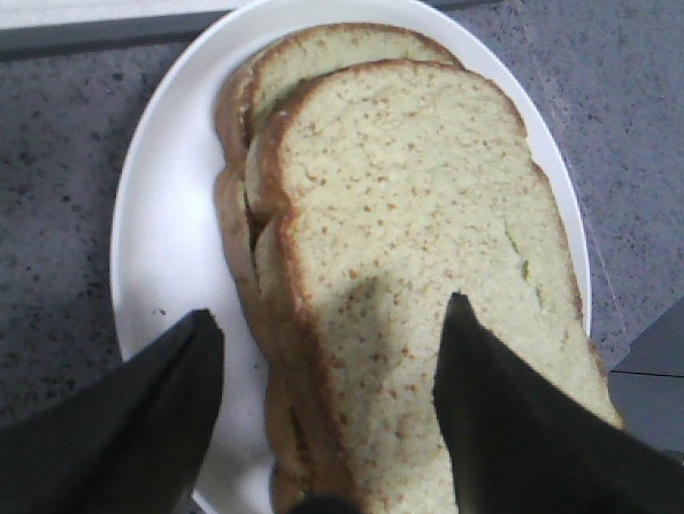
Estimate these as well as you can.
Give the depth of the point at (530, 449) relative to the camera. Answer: 8.3 cm
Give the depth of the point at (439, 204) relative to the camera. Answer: 16.7 cm
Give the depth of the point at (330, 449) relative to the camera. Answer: 14.6 cm
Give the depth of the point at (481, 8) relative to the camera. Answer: 24.8 cm
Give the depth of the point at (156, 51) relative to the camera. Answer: 16.3 cm
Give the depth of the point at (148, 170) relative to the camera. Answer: 14.6 cm
